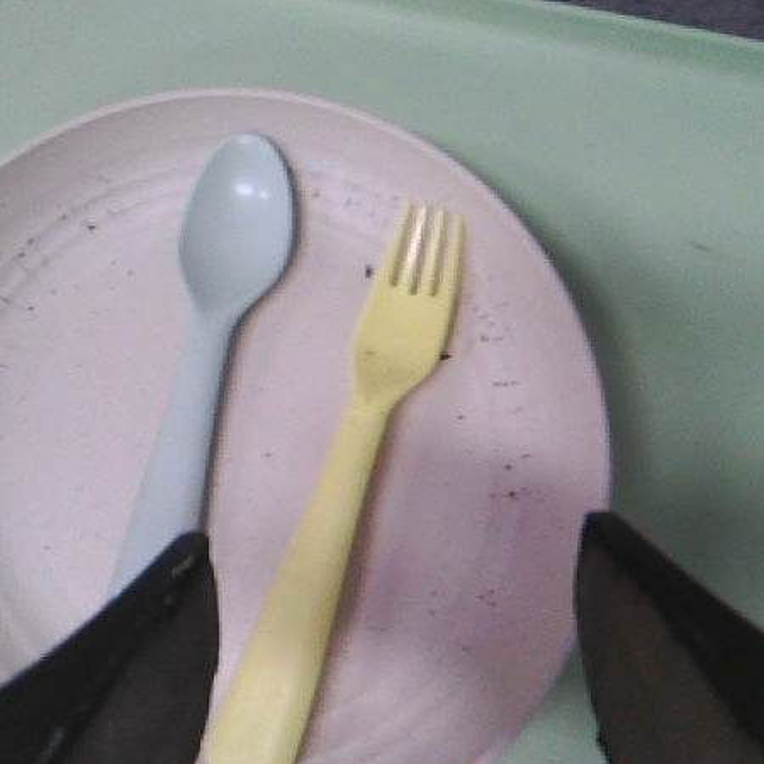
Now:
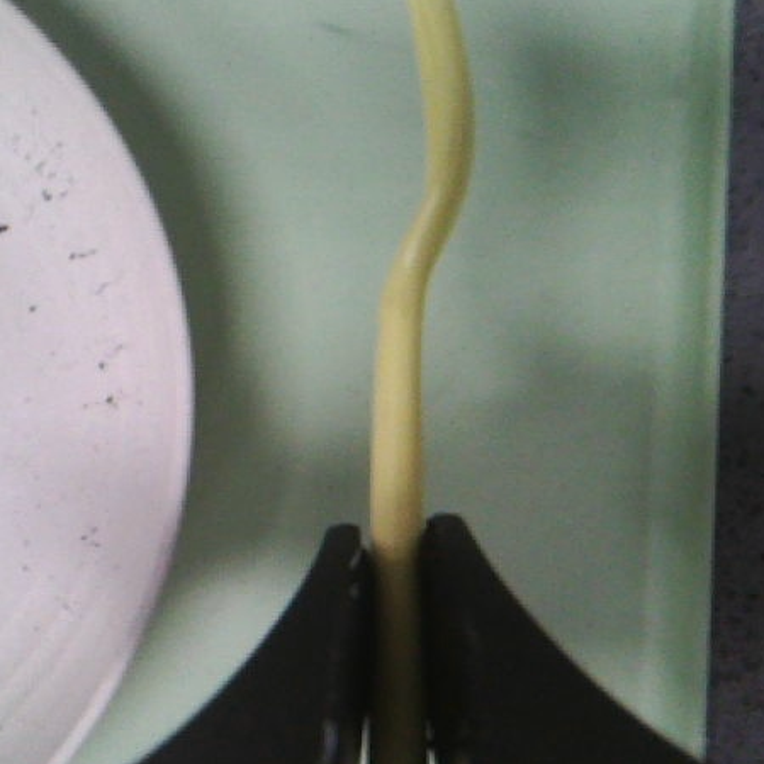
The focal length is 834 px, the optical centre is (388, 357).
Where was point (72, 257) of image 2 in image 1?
[496, 384]
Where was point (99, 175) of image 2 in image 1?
[539, 330]
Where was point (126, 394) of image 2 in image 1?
[528, 489]
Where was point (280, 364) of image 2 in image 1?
[639, 486]
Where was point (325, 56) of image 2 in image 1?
[692, 266]
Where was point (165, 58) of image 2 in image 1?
[574, 254]
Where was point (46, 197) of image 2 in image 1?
[483, 339]
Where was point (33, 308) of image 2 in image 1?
[460, 416]
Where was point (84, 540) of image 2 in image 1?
[480, 595]
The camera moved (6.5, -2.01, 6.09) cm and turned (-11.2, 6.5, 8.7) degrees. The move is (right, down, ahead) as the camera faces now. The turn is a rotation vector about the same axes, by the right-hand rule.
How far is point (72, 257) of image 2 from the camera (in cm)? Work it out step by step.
In image 1: (496, 384)
Lens distortion: small
Corrected for the turn = (496, 384) rotated by (11.2, -6.5, -8.7) degrees = (392, 211)
Shift in x = 392 - 72 = 320 px
Pixels from centre = 392 - 388 = 4 px
Depth = (focal length * move right - pixels from centre * move ahead) / shift = (834 * 6.5 - 4 * 6.09) / 320 = (5421 - 24.36) / 320 = 5396.64 / 320 = 16.9 cm
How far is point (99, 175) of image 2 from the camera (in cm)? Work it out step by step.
In image 1: (539, 330)
Lens distortion: small
Corrected for the turn = (539, 330) rotated by (11.2, -6.5, -8.7) degrees = (427, 150)
Shift in x = 427 - 99 = 328 px
Pixels from centre = 427 - 388 = 39 px
Depth = (focal length * move right - pixels from centre * move ahead) / shift = (834 * 6.5 - 39 * 6.09) / 328 = (5421 - 237.51) / 328 = 5183.49 / 328 = 15.8 cm
